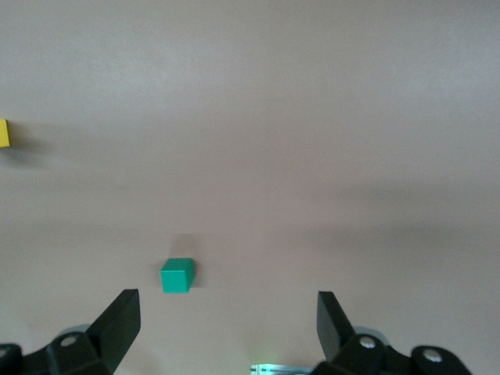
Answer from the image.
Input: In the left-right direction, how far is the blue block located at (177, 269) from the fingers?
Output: My estimate is 5.0 inches left.
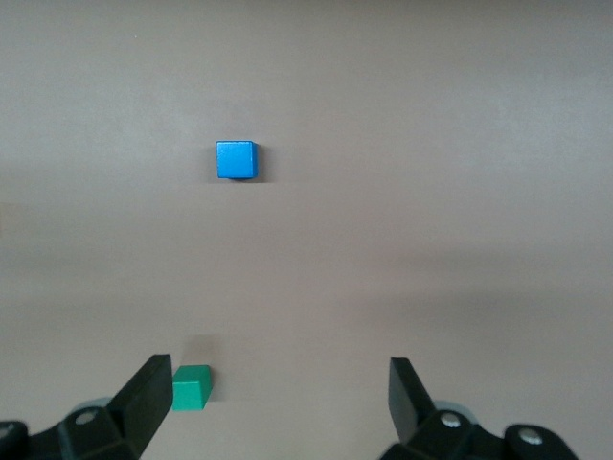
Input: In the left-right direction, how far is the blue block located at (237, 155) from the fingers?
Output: My estimate is 3.3 inches left.
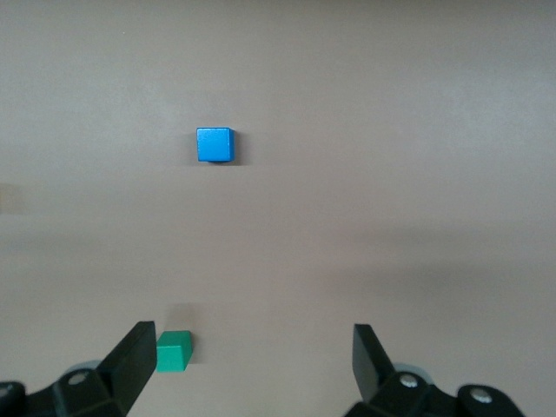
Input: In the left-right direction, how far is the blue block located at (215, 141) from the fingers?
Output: My estimate is 3.3 inches left.
